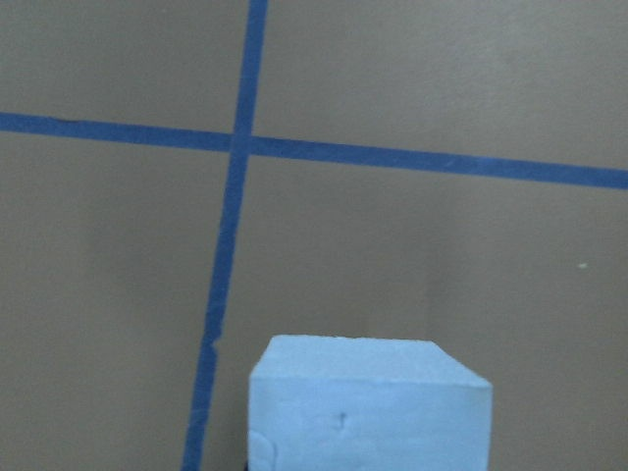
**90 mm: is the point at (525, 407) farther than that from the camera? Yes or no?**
yes

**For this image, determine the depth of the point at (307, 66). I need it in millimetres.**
236 mm, roughly.

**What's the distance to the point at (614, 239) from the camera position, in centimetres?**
The depth is 22.4 cm.

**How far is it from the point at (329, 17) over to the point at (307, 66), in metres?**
Roughly 0.029 m.

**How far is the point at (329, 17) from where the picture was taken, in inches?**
Looks like 9.4 in.

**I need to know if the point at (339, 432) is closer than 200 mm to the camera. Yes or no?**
yes

